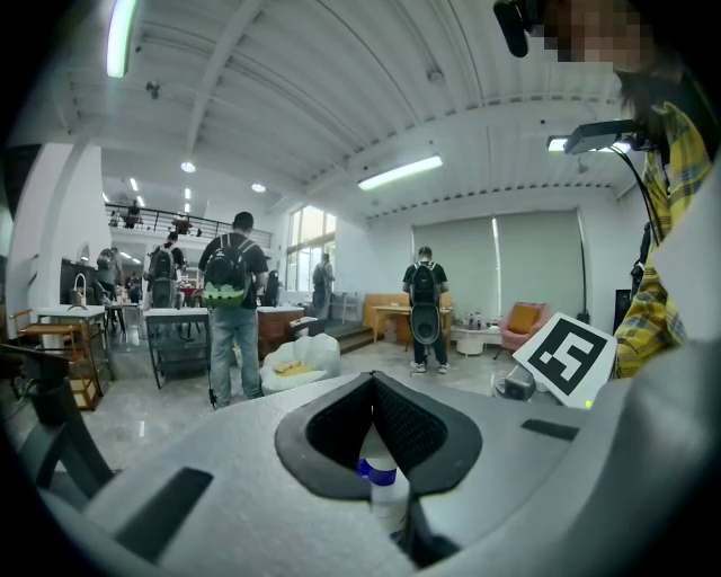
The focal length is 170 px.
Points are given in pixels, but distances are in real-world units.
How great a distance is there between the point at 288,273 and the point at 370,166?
506.8 centimetres

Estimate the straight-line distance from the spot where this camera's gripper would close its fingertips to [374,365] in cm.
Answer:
252.4

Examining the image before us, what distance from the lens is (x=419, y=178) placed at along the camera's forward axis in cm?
251.4

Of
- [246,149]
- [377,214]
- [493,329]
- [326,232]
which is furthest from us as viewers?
[326,232]

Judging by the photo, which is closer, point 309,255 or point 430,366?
point 430,366

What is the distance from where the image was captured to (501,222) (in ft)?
8.897

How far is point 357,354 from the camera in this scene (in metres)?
2.829

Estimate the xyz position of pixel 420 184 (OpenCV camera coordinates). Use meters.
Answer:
(0.940, -1.880, 2.682)

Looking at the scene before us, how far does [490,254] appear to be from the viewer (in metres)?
2.880

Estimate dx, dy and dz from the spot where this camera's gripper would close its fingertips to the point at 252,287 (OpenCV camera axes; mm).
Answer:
(-951, -66, 1132)

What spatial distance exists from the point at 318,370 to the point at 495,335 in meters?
2.838

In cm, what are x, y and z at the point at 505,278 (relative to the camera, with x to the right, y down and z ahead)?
(260.9, -20.2, 272.4)

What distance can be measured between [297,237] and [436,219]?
15.868ft

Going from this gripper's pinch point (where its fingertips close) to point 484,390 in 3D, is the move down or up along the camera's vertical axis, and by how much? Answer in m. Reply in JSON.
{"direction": "down", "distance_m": 1.078}

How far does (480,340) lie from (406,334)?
1.459 m

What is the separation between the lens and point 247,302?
3.941 ft

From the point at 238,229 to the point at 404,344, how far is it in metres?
3.314

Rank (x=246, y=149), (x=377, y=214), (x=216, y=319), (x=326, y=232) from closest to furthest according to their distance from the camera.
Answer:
(x=216, y=319) → (x=246, y=149) → (x=377, y=214) → (x=326, y=232)

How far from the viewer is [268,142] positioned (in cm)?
163.0

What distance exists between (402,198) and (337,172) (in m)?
1.520

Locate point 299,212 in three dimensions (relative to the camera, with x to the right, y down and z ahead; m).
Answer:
(-2.662, -2.992, 5.999)

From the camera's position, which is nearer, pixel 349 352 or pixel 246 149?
pixel 246 149

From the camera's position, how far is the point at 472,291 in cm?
309.2

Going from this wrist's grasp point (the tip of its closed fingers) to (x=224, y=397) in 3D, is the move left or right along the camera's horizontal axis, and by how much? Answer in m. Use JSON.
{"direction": "left", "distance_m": 1.191}

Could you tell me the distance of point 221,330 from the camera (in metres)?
1.111

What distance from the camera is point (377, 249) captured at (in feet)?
13.811

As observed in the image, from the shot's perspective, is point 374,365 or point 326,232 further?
point 326,232
